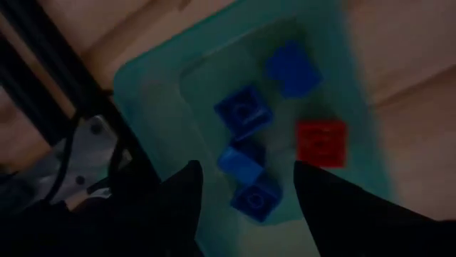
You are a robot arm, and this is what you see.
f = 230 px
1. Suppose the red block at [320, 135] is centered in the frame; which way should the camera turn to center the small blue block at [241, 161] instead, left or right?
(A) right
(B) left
B
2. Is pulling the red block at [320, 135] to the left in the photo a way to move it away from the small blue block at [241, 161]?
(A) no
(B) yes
A
